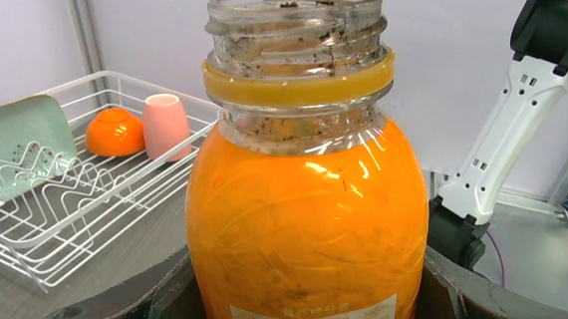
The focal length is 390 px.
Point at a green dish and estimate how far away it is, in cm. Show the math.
Position in the image: (38, 151)
Edge pixels: (38, 96), (38, 184)
Size in pixels = 184 - 96 = 88 px
True size ≈ 14.1 cm
Depth = focal length · true size / size in pixels = 390 · 14.1 / 88 = 62.5 cm
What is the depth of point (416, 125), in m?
0.776
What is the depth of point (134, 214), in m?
0.626
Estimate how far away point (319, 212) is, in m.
0.080
